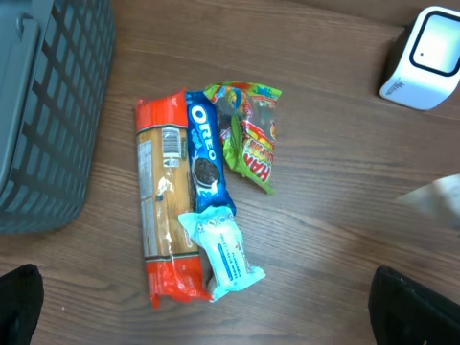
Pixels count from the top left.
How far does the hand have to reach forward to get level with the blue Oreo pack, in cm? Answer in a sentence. Measured along the approach axis, the fingertips are short of the blue Oreo pack by 35.0 cm.
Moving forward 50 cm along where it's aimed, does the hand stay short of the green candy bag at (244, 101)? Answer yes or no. no
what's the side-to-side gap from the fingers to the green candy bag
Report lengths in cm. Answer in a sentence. I need to move sideways to line up with the green candy bag, and the move is 5.8 cm right.
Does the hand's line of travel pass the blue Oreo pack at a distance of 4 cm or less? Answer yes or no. no
